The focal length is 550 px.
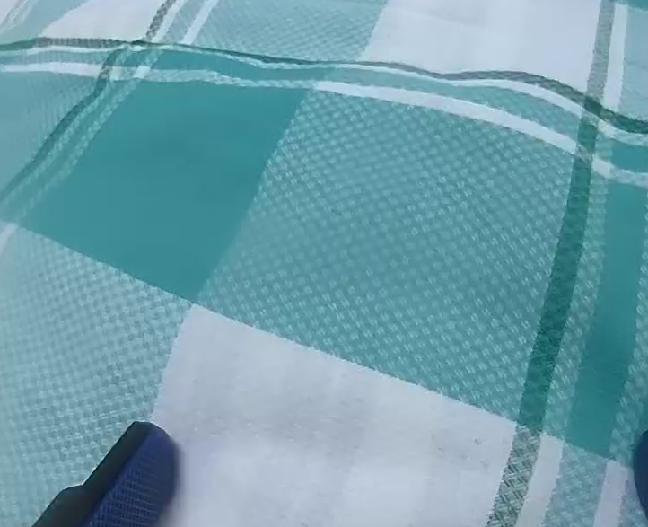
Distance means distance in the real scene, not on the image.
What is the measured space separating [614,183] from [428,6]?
94mm

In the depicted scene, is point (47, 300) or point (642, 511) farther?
point (47, 300)

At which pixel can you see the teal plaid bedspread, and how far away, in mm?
(318, 178), 133 mm

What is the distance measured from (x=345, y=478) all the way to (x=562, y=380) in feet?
0.14

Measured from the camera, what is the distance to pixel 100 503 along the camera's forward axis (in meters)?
0.08

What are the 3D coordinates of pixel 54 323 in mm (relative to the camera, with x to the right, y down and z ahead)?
(-68, 14, 126)

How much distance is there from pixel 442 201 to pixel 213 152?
0.07m

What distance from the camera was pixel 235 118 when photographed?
15.4 centimetres

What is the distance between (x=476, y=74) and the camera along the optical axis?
14.5 centimetres

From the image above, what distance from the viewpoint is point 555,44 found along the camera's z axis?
14.8 centimetres

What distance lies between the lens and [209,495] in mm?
95

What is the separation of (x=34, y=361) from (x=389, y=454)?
0.288ft

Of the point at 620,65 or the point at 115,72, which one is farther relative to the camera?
the point at 115,72

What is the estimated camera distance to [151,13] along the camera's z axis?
21.2cm

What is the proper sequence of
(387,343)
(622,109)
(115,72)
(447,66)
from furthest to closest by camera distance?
(115,72) → (447,66) → (622,109) → (387,343)

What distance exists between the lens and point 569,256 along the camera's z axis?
10.7 cm

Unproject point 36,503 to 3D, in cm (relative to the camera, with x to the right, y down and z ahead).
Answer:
(-6.4, 5.0, 10.0)

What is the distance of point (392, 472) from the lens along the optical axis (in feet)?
0.29
